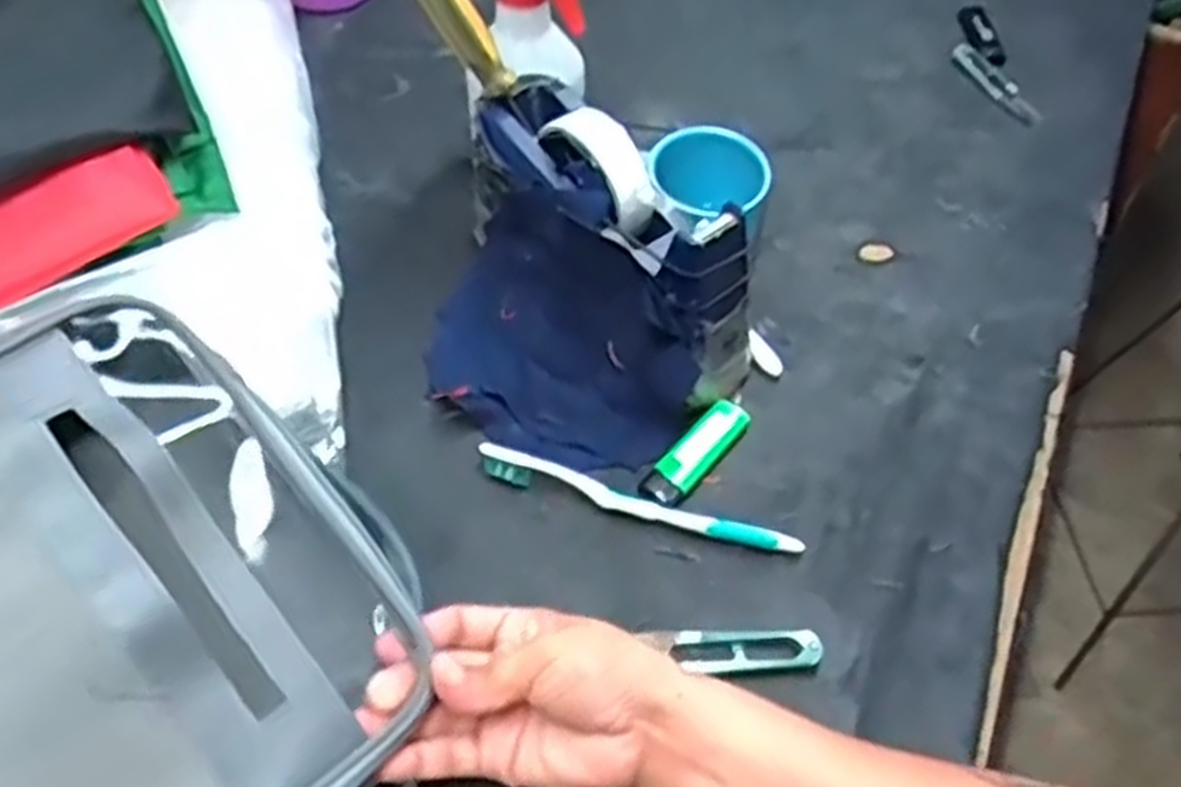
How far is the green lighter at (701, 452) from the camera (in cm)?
57.0
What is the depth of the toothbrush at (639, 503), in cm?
54.3
